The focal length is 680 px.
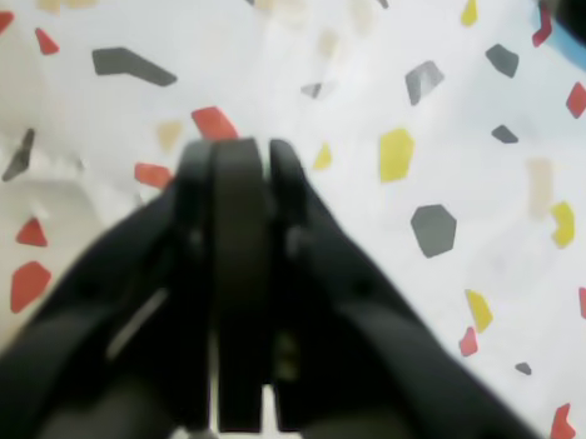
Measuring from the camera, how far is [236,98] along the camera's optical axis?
0.163 meters

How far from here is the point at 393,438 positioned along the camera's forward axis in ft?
0.239

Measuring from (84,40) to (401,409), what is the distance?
0.114m

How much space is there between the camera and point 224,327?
0.311 feet

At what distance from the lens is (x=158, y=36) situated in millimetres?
156

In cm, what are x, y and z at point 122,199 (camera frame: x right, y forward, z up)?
(-4.0, 15.5, 0.5)

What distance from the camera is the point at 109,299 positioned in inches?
3.35

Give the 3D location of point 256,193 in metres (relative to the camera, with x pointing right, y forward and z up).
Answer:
(-0.006, 0.103, 0.004)

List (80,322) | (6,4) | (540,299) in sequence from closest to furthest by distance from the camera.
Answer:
1. (80,322)
2. (6,4)
3. (540,299)

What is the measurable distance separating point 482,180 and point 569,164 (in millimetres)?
28

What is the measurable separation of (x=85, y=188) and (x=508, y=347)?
123 millimetres

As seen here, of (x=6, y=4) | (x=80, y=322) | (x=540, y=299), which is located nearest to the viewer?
(x=80, y=322)

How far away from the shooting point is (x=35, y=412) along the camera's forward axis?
6.7 cm

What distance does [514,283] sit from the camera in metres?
0.194

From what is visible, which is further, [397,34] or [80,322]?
[397,34]

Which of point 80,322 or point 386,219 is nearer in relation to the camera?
point 80,322

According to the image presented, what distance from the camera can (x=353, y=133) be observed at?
6.87 inches

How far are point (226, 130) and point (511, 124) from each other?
0.080m

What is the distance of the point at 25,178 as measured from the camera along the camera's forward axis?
5.73 inches

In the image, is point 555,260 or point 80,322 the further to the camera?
point 555,260

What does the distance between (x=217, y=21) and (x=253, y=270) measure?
8.6 cm

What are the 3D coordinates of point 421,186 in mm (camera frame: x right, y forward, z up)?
(33, 182, 8)
